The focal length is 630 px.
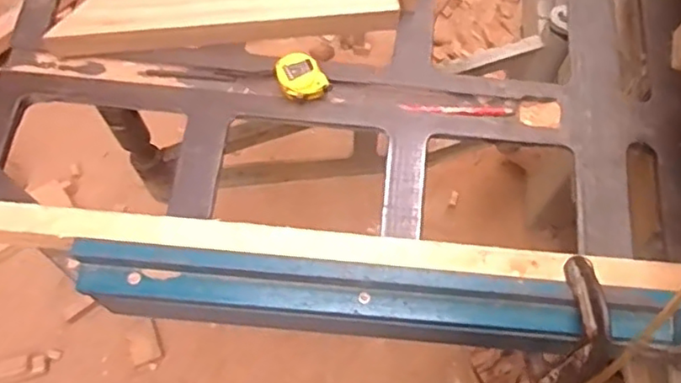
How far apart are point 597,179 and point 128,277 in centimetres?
56.7

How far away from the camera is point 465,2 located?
73.90 inches

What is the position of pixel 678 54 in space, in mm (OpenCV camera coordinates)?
(462, -185, 848)

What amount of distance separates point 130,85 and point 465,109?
43.1cm

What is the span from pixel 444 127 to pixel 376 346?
2.500 ft

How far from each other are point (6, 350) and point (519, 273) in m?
1.342

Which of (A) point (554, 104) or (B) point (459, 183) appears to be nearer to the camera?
(A) point (554, 104)

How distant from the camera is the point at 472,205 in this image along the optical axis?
1637 millimetres

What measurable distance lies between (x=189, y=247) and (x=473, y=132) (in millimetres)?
377

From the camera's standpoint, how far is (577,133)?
0.810m

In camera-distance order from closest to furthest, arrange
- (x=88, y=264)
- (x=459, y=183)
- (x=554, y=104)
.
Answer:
(x=88, y=264), (x=554, y=104), (x=459, y=183)

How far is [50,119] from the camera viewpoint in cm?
176.4

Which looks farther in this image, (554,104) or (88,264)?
(554,104)

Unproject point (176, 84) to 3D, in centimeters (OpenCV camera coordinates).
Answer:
(-21.0, -13.5, 84.7)

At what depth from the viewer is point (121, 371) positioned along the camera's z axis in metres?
1.478

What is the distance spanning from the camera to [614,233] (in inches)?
29.04

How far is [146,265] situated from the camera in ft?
2.299

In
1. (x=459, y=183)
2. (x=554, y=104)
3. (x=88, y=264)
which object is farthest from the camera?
(x=459, y=183)

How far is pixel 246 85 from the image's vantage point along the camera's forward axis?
2.775 ft

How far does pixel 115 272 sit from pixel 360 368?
0.847 meters

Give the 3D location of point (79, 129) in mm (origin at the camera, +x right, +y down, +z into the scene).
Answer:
(-709, -163, 1799)

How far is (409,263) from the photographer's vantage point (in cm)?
67.3
